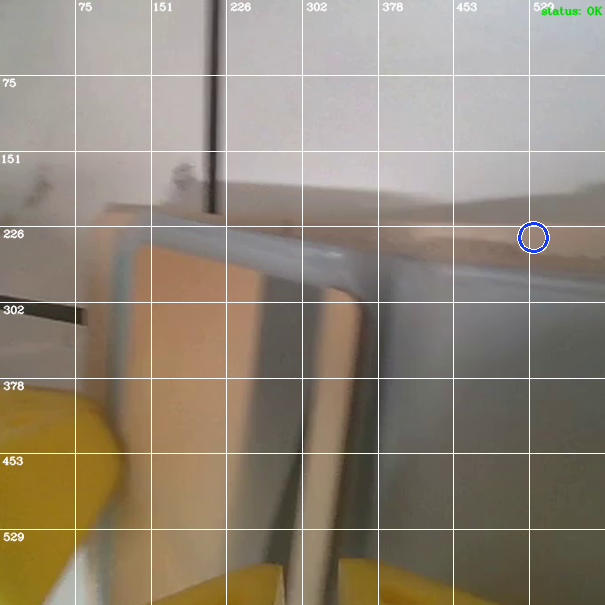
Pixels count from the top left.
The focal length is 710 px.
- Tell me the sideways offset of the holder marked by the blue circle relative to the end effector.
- Right by 2.7 cm
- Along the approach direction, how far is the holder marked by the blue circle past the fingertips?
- 1.6 cm
